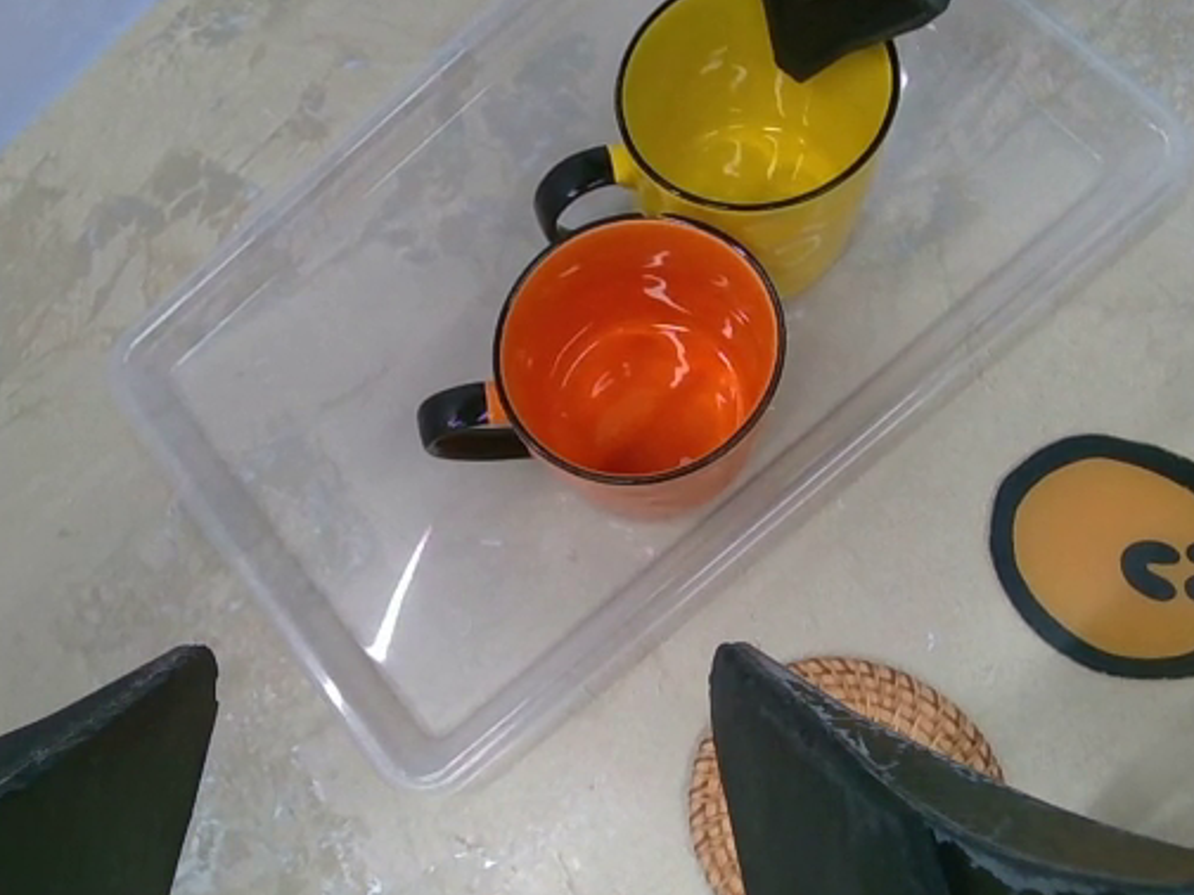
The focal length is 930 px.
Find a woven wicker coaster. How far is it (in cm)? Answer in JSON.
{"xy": [875, 692], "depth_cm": 32.6}
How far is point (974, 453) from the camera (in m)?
0.340
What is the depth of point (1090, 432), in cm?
33.3
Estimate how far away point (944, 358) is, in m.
0.348
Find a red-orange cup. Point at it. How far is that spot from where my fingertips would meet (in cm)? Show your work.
Where the fingertips would meet: at (460, 667), depth ≈ 14.8 cm
Red-orange cup: at (638, 337), depth ≈ 35.0 cm
Ahead = object depth - fingertip depth = 35.0 - 14.8 = 20.2 cm
Right of the fingertips ≈ 5.6 cm
Down from the fingertips ≈ -9.1 cm
Total distance = sqrt(ahead^2 + right^2 + down^2) = sqrt(20.2^2 + 5.6^2 + (-9.1)^2) = 22.9 cm
